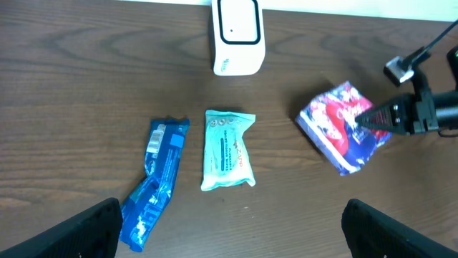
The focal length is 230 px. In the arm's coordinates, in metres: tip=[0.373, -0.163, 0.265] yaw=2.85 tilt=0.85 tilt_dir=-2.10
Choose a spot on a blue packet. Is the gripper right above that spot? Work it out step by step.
Blue packet: pixel (147, 201)
Spot straight below the gripper: (182, 216)
Gap right in the picture ~ -0.049 m
Gap up in the picture ~ 0.018 m
Picture right, in the arm's axes = (cos(yaw), sin(yaw)) = (cos(2.85), sin(2.85)) = (-0.958, 0.287)
Picture up, in the arm's axes = (-sin(yaw), cos(yaw)) = (-0.287, -0.958)
Move = gap right * picture right + gap up * picture up = -0.049 * (-0.958, 0.287) + 0.018 * (-0.287, -0.958) = (0.042, -0.031) m
Goal = tip + move = (0.373, -0.163) + (0.042, -0.031) = (0.415, -0.194) m
Length of the move = sqrt(0.042**2 + (-0.031)**2) = 0.052 m
Lined up (within 0.02 m)? 0.052 >= 0.02, so no
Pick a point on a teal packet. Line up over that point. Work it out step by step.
Teal packet: pixel (227, 171)
Spot straight below the gripper: (182, 216)
Gap right in the picture ~ 0.059 m
Gap up in the picture ~ 0.062 m
Picture right, in the arm's axes = (cos(yaw), sin(yaw)) = (cos(2.85), sin(2.85)) = (-0.958, 0.287)
Picture up, in the arm's axes = (-sin(yaw), cos(yaw)) = (-0.287, -0.958)
Move = gap right * picture right + gap up * picture up = 0.059 * (-0.958, 0.287) + 0.062 * (-0.287, -0.958) = (-0.074, -0.042) m
Goal = tip + move = (0.373, -0.163) + (-0.074, -0.042) = (0.299, -0.205) m
Length of the move = sqrt((-0.074)**2 + (-0.042)**2) = 0.085 m
Lined up before moving (within 0.02 m)? 0.085 >= 0.02, so no
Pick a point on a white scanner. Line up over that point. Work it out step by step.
White scanner: pixel (237, 42)
Spot straight below the gripper: (182, 216)
Gap right in the picture ~ 0.064 m
Gap up in the picture ~ 0.270 m
Picture right, in the arm's axes = (cos(yaw), sin(yaw)) = (cos(2.85), sin(2.85)) = (-0.958, 0.287)
Picture up, in the arm's axes = (-sin(yaw), cos(yaw)) = (-0.287, -0.958)
Move = gap right * picture right + gap up * picture up = 0.064 * (-0.958, 0.287) + 0.270 * (-0.287, -0.958) = (-0.139, -0.240) m
Goal = tip + move = (0.373, -0.163) + (-0.139, -0.240) = (0.234, -0.403) m
Length of the move = sqrt((-0.139)**2 + (-0.240)**2) = 0.277 m
Lined up before moving (within 0.02 m)? 0.277 >= 0.02, so no
